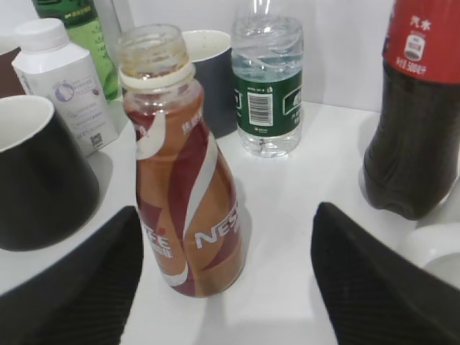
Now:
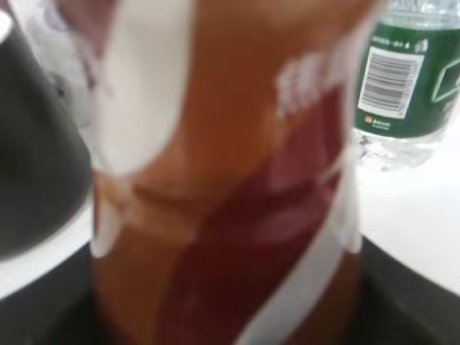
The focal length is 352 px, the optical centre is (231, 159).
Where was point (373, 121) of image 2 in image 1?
[258, 129]
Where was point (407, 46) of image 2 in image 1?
[263, 90]
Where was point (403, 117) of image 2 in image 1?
[272, 125]
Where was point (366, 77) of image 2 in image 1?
[249, 108]
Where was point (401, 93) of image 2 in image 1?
[267, 113]
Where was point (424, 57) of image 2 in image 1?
[272, 94]
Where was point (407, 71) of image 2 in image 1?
[266, 102]
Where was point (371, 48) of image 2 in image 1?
[248, 93]
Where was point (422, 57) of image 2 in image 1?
[271, 94]
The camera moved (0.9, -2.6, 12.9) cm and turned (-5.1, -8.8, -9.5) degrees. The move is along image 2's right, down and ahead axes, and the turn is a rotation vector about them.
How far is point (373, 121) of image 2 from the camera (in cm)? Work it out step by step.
Match in image 1: (258, 129)
Lens distortion: small
Without the rotation = (258, 129) rotated by (5.1, 8.8, 9.5) degrees = (321, 106)
Shift in x = 321 - 373 = -52 px
Pixels from centre = 321 - 231 = 90 px
Depth = (focal length * move right - pixels from centre * move ahead) / shift = (352 * 0.9 - 90 * 12.9) / (-52) = (316.8 - 1161) / (-52) = -844.2 / (-52) = 16.2 cm
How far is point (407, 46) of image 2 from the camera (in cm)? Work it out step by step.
Match in image 1: (263, 90)
Lens distortion: small
Without the rotation = (263, 90) rotated by (5.1, 8.8, 9.5) degrees = (334, 66)
Shift in x = 334 - 407 = -73 px
Pixels from centre = 334 - 231 = 103 px
Depth = (focal length * move right - pixels from centre * move ahead) / shift = (352 * 0.9 - 103 * 12.9) / (-73) = (316.8 - 1328.7) / (-73) = -1011.9 / (-73) = 13.9 cm
